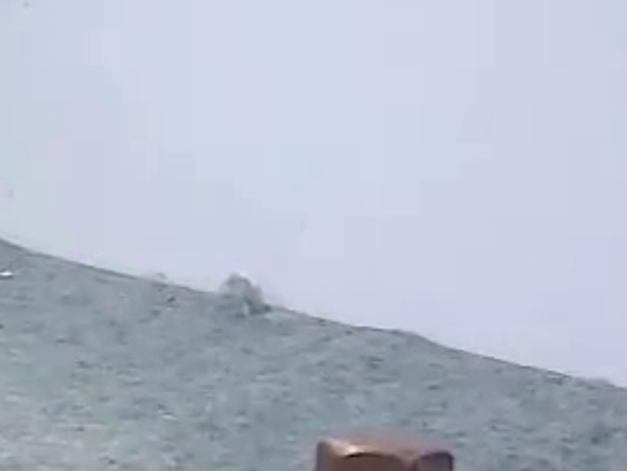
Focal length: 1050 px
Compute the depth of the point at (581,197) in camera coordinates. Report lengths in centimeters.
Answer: 46 cm
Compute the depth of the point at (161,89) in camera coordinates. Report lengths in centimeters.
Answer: 59 cm
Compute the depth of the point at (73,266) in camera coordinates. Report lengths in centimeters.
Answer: 65 cm
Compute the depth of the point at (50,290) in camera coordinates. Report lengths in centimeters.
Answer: 60 cm
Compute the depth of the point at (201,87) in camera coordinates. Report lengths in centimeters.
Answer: 58 cm
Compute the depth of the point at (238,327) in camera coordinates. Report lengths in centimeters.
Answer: 54 cm
